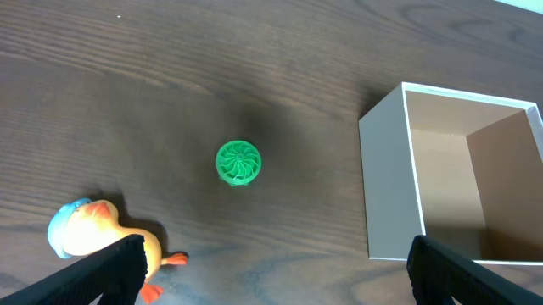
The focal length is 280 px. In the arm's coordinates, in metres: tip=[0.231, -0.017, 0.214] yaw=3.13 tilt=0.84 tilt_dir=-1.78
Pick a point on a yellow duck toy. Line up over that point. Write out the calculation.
Yellow duck toy: pixel (97, 233)
Spot straight below the gripper: (228, 254)
Gap right in the image ≈ -0.120 m
Gap up in the image ≈ 0.016 m
Image right, in the arm's axes = (cos(yaw), sin(yaw)) = (cos(3.13), sin(3.13)) = (-1.000, 0.012)
Image up, in the arm's axes = (-sin(yaw), cos(yaw)) = (-0.012, -1.000)
Move = gap right × image right + gap up × image up = -0.120 × (-1.000, 0.012) + 0.016 × (-0.012, -1.000) = (0.120, -0.017) m
New position = tip + move = (0.231, -0.017) + (0.120, -0.017) = (0.351, -0.034) m
Length of the move = √(0.120² + (-0.017)²) = 0.121 m
Lined up to begin with (within 0.02 m)? 0.121 ≥ 0.02, so no
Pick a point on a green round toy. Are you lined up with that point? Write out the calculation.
Green round toy: pixel (238, 163)
Spot straight below the gripper: (228, 254)
Gap right in the image ≈ 0.004 m
Gap up in the image ≈ 0.094 m
Image right, in the arm's axes = (cos(yaw), sin(yaw)) = (cos(3.13), sin(3.13)) = (-1.000, 0.012)
Image up, in the arm's axes = (-sin(yaw), cos(yaw)) = (-0.012, -1.000)
Move = gap right × image right + gap up × image up = 0.004 × (-1.000, 0.012) + 0.094 × (-0.012, -1.000) = (-0.005, -0.094) m
New position = tip + move = (0.231, -0.017) + (-0.005, -0.094) = (0.226, -0.111) m
Length of the move = √((-0.005)² + (-0.094)²) = 0.094 m
Lined up (within 0.02 m)? 0.094 ≥ 0.02, so no
